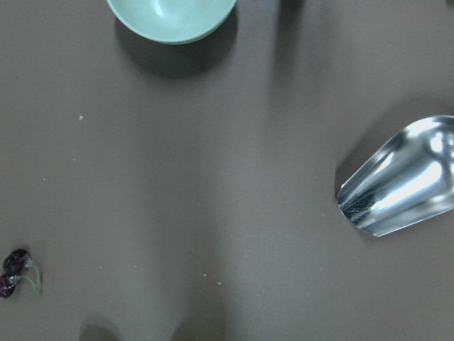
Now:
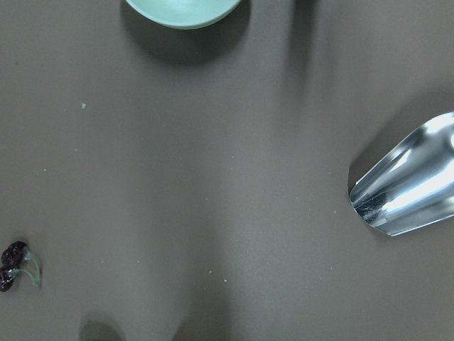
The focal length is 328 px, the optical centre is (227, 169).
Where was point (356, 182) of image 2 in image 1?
[342, 185]
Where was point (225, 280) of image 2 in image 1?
[219, 283]
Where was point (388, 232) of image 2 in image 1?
[374, 233]
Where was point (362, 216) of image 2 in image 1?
[349, 218]
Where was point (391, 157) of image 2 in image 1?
[375, 160]
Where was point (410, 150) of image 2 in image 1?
[393, 153]
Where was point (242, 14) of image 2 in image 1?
[230, 28]
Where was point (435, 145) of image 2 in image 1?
[416, 149]
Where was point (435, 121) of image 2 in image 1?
[415, 126]
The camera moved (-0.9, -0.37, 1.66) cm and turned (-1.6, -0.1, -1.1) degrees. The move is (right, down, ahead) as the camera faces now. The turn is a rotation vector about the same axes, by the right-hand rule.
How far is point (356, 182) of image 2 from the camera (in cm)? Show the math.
Same point in image 1: (342, 185)
Lens distortion: small
Without the rotation = (342, 185) rotated by (1.6, 0.1, 1.1) degrees = (342, 178)
Disparity in x = 342 - 356 = -14 px
Pixels from centre = 342 - 227 = 115 px
Depth = (focal length · move right - pixels from centre · move ahead) / disparity = (328 · (-0.9) - 115 · 1.66) / (-14) = (-295.2 - 190.9) / (-14) = -486.1 / (-14) = 34.7 cm
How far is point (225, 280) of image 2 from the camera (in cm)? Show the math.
Same point in image 1: (219, 283)
Lens distortion: small
Without the rotation = (219, 283) rotated by (1.6, 0.1, 1.1) degrees = (218, 273)
Disparity in x = 218 - 225 = -7 px, too small to triangulate
Estimated depth ≈ 37.1 cm
